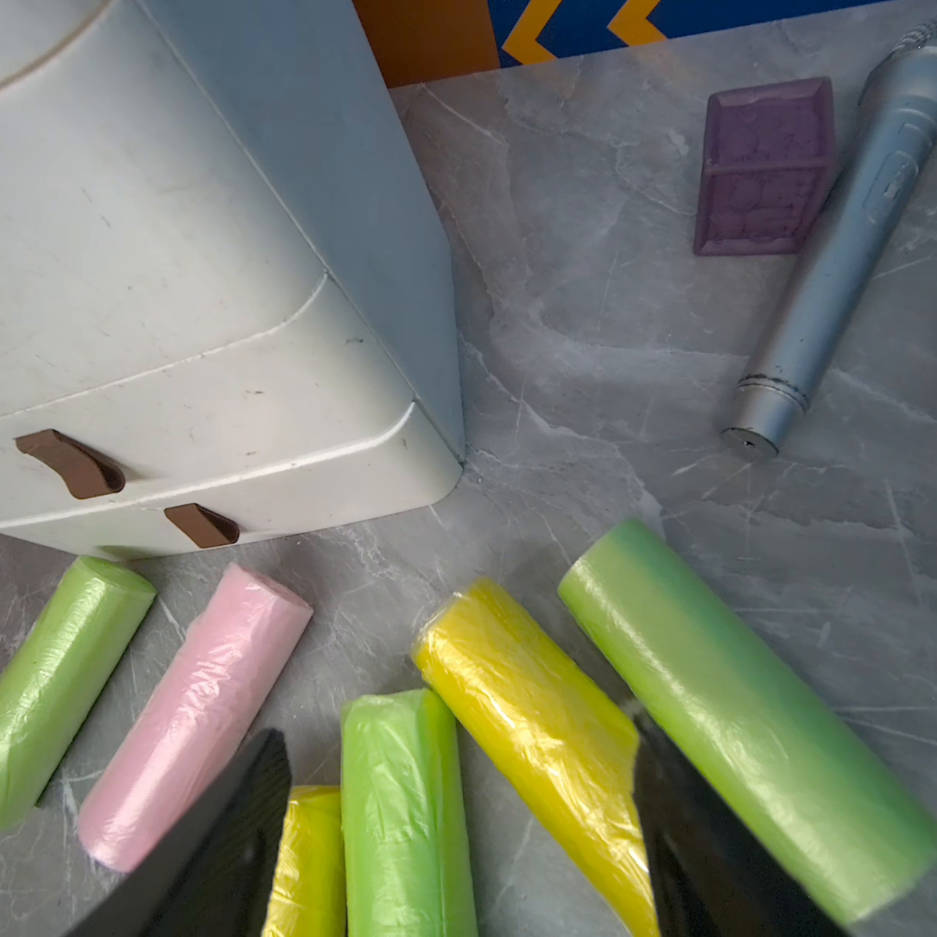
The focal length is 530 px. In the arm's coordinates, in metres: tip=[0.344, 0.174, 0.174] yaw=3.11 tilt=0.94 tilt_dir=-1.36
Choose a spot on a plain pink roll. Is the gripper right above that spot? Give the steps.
Plain pink roll: at (177, 749)
Where the gripper would land: (555, 741)
Error right in the image ≈ -0.176 m
Error up in the image ≈ -0.007 m
Image right, in the arm's axes = (cos(yaw), sin(yaw)) = (cos(3.11), sin(3.11)) = (-1.000, 0.032)
Image up, in the arm's axes = (-sin(yaw), cos(yaw)) = (-0.032, -1.000)
Move = error right × image right + error up × image up = -0.176 × (-1.000, 0.032) + (-0.007) × (-0.032, -1.000) = (0.176, 0.001) m
Target = tip + move = (0.344, 0.174) + (0.176, 0.001) = (0.520, 0.175) m
Distance to move = √(0.176² + 0.001²) = 0.176 m
Lined up (within 0.02 m)? 0.176 ≥ 0.02, so no
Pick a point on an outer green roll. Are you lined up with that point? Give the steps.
Outer green roll: at (401, 766)
Where the gripper would land: (555, 741)
Error right in the image ≈ -0.063 m
Error up in the image ≈ -0.009 m
Image right, in the arm's axes = (cos(yaw), sin(yaw)) = (cos(3.11), sin(3.11)) = (-1.000, 0.032)
Image up, in the arm's axes = (-sin(yaw), cos(yaw)) = (-0.032, -1.000)
Move = error right × image right + error up × image up = -0.063 × (-1.000, 0.032) + (-0.009) × (-0.032, -1.000) = (0.063, 0.007) m
Target = tip + move = (0.344, 0.174) + (0.063, 0.007) = (0.407, 0.181) m
Distance to move = √(0.063² + 0.007²) = 0.063 m
Lined up (within 0.02 m)? 0.063 ≥ 0.02, so no
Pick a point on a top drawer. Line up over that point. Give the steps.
Top drawer: at (68, 239)
Where the gripper would land: (555, 741)
Error right in the image ≈ -0.088 m
Error up in the image ≈ 0.104 m
Image right, in the arm's axes = (cos(yaw), sin(yaw)) = (cos(3.11), sin(3.11)) = (-1.000, 0.032)
Image up, in the arm's axes = (-sin(yaw), cos(yaw)) = (-0.032, -1.000)
Move = error right × image right + error up × image up = -0.088 × (-1.000, 0.032) + 0.104 × (-0.032, -1.000) = (0.085, -0.107) m
Target = tip + move = (0.344, 0.174) + (0.085, -0.107) = (0.429, 0.067) m
Distance to move = √(0.085² + (-0.107)²) = 0.137 m
Lined up to begin with (within 0.02 m)? 0.137 ≥ 0.02, so no
